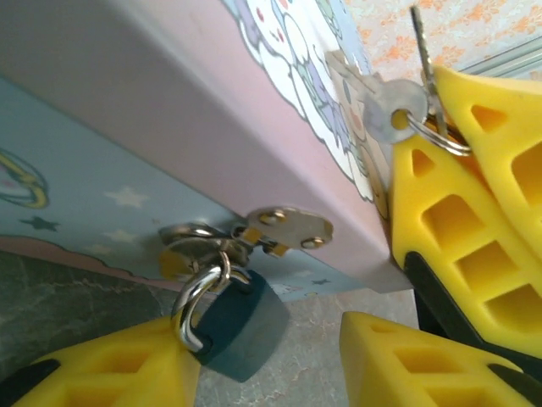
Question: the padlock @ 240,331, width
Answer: About 2.3 centimetres across.

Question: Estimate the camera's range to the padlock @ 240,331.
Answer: The padlock @ 240,331 sits about 7.6 centimetres away.

